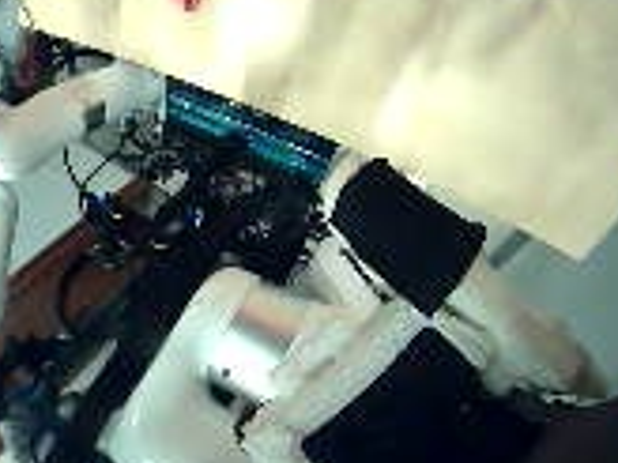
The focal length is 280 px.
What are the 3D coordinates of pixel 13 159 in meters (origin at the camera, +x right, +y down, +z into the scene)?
(-0.363, -0.063, 0.224)

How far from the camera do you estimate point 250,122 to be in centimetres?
42.4

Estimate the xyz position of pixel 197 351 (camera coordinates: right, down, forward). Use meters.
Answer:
(-0.078, 0.095, 0.205)

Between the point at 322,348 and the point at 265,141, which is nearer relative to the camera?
the point at 322,348

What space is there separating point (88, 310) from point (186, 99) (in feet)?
1.936

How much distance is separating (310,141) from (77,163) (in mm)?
2055

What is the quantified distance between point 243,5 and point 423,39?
0.676 feet

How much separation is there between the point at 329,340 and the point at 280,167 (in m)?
0.322

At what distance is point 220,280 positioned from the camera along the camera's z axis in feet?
0.724

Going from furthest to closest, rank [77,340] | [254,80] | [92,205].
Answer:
[77,340]
[254,80]
[92,205]

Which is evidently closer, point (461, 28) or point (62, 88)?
point (461, 28)

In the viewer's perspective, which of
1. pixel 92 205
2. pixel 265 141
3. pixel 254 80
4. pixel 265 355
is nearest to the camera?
pixel 265 355

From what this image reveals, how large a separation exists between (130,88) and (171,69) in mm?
94

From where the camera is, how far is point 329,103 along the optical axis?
31.6 centimetres

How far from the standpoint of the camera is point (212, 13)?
26.3 centimetres

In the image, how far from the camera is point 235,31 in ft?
0.909

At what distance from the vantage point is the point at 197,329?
20.4 centimetres

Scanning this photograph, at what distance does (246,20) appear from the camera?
264mm

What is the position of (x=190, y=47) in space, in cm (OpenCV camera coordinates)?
(-15.4, -24.6, 30.4)

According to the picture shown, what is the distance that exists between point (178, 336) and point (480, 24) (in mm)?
381

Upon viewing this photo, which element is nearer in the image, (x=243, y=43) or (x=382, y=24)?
(x=382, y=24)

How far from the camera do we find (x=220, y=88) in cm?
34.0

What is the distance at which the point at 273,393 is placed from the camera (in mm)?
206
